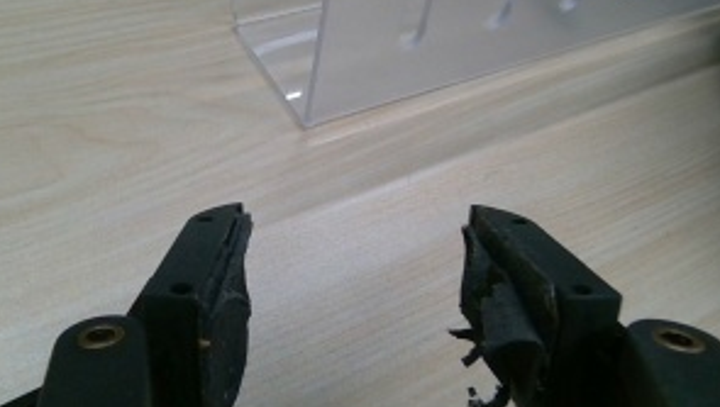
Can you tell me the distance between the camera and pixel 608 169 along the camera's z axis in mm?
216

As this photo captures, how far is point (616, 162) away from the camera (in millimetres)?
219

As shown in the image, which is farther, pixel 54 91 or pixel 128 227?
pixel 54 91

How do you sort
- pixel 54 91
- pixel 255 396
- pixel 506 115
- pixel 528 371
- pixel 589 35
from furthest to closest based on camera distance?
pixel 589 35
pixel 506 115
pixel 54 91
pixel 255 396
pixel 528 371

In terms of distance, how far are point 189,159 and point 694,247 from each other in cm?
18.2

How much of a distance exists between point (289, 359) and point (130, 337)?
83mm

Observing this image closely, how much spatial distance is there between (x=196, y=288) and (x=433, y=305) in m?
0.103

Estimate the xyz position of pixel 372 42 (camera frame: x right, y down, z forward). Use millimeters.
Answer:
(3, -53, 176)

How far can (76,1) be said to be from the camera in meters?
0.217

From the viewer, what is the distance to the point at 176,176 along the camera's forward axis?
17.4 cm

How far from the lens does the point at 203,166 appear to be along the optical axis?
0.584 feet

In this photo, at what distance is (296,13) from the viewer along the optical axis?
9.21 inches

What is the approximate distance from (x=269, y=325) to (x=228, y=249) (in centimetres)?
6.8

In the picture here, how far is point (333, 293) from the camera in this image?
159 millimetres

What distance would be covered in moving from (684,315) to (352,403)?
11.6 centimetres

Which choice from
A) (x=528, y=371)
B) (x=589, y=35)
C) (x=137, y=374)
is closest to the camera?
(x=137, y=374)

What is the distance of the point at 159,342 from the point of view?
71mm

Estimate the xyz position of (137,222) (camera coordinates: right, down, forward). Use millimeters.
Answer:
(-70, 6, 160)

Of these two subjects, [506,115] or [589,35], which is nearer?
[506,115]

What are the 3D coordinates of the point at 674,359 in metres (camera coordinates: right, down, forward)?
(0.038, 0.019, 0.067)

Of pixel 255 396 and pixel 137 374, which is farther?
pixel 255 396

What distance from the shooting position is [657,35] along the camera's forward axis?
0.280m

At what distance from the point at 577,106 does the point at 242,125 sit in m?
0.143
